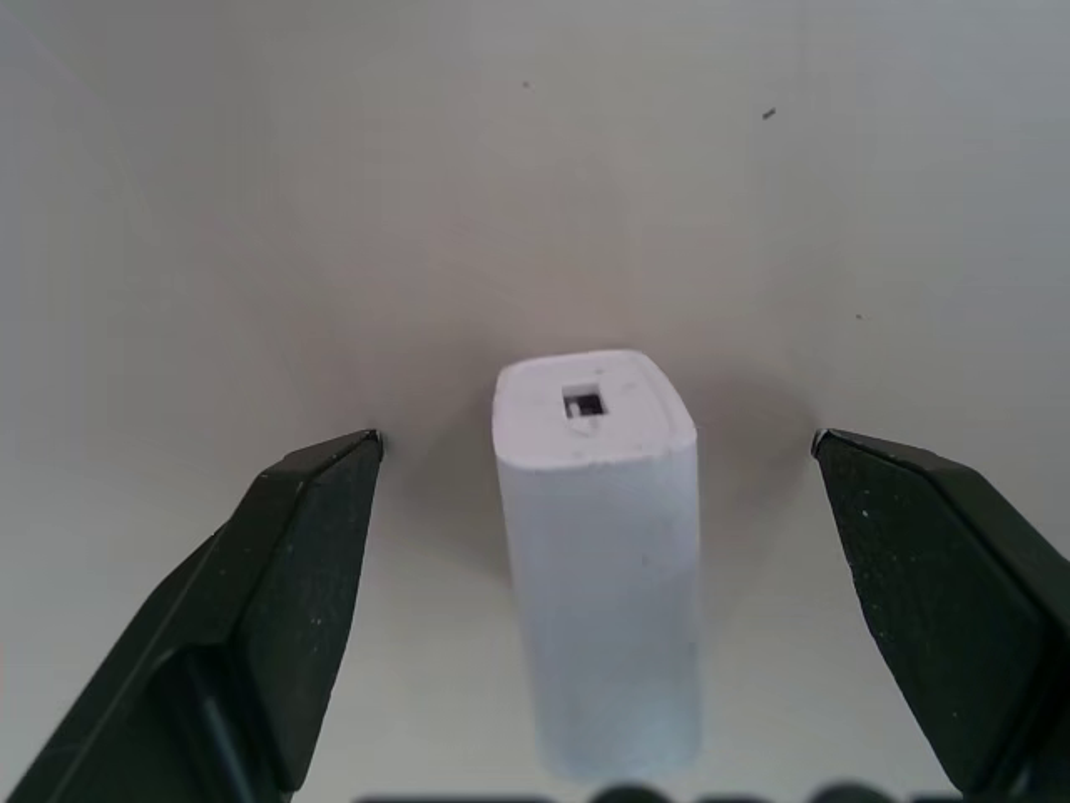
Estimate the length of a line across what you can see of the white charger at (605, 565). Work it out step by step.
Actual size ≈ 2.4 cm
Edge pixels: (514, 578), (698, 553)
Apparent size = sqrt((698 - 514)^2 + (578 - 553)^2) = 186 px
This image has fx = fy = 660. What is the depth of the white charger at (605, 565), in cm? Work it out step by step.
Distance = focal length * actual size / apparent size = 660 * 2.4 / 186 = 8.5 cm
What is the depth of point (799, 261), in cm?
9.9
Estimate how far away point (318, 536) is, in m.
0.077
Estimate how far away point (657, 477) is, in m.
0.080
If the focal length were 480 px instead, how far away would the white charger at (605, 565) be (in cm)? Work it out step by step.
Distance = focal length * actual size / apparent size = 480 * 2.4 / 186 = 6.2 cm
